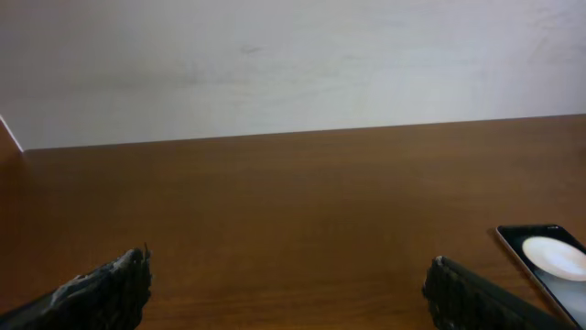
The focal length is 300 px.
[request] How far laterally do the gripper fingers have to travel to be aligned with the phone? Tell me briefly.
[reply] 0.270 meters right or so.
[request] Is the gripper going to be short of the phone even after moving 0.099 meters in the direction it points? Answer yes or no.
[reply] yes
